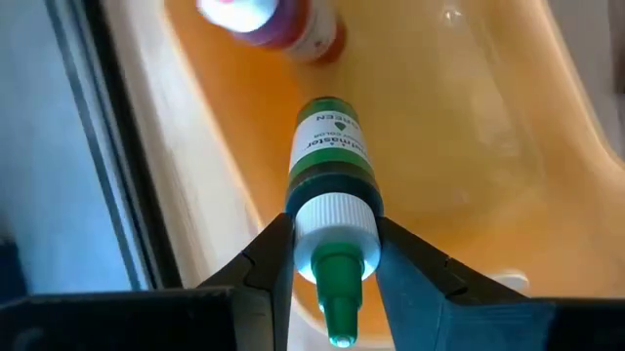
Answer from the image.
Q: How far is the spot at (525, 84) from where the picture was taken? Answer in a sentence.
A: In camera coordinates, the spot at (525, 84) has a depth of 16.3 cm.
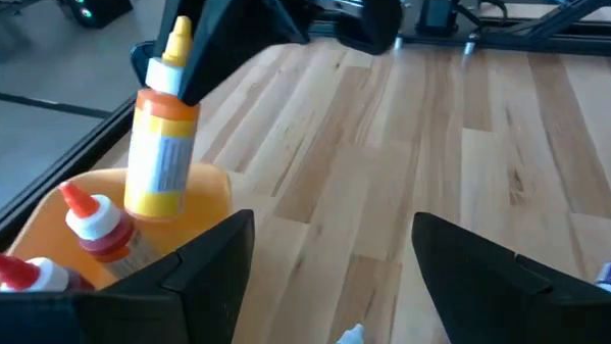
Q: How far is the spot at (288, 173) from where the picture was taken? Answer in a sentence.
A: In camera coordinates, the spot at (288, 173) has a depth of 36.5 cm.
